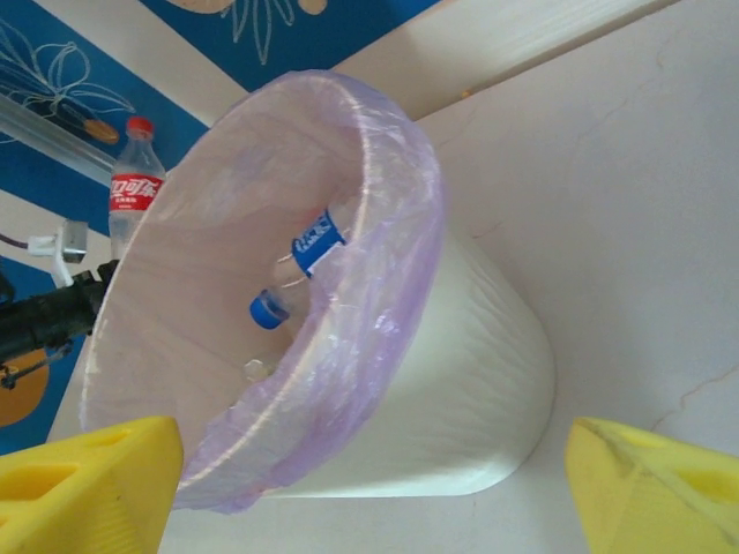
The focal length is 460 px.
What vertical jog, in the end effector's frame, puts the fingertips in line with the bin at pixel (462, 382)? 10.3 centimeters down
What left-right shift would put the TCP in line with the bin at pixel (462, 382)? 5.3 centimeters to the right
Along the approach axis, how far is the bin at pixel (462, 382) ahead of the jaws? 14.2 centimeters
